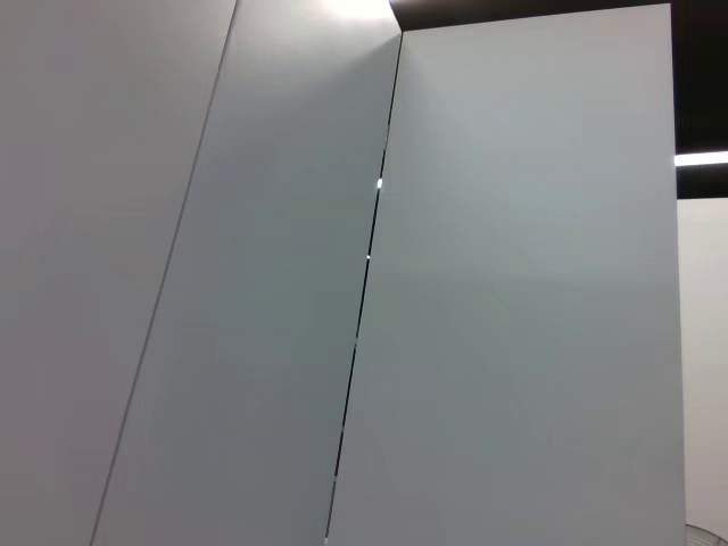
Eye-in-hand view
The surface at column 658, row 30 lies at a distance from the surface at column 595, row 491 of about 663 millimeters.
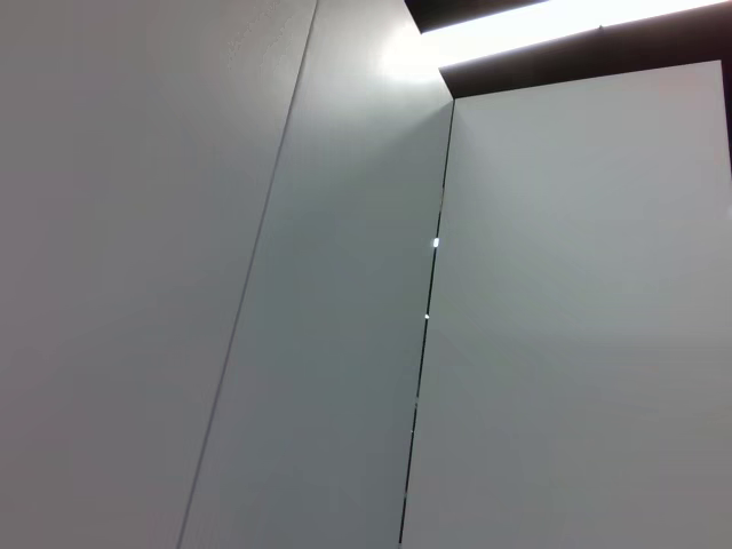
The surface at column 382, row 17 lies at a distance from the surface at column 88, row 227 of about 630 millimeters.
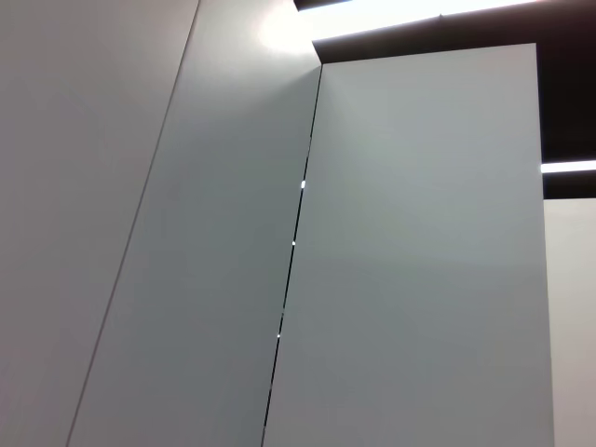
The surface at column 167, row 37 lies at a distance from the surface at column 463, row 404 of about 633 millimeters.
